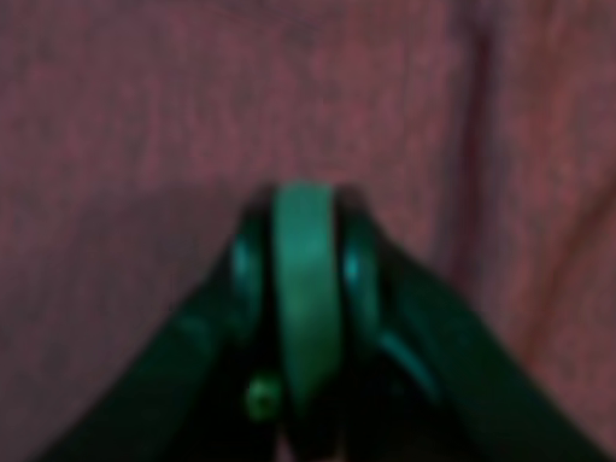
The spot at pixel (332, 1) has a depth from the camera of fifteen centimetres.
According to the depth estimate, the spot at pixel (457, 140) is fifteen centimetres from the camera.
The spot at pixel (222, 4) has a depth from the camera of fifteen centimetres.
